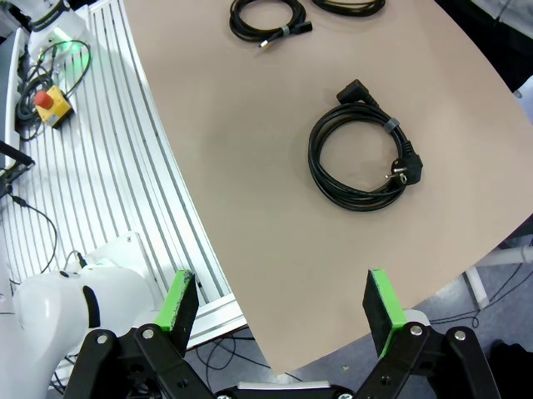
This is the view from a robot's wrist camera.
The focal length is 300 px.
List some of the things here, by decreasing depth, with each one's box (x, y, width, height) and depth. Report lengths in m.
coiled black power cable: [16, 64, 37, 61], 0.613 m
coiled black power cable: [229, 0, 83, 47], 0.435 m
coiled black power cable: [308, 80, 115, 132], 0.393 m

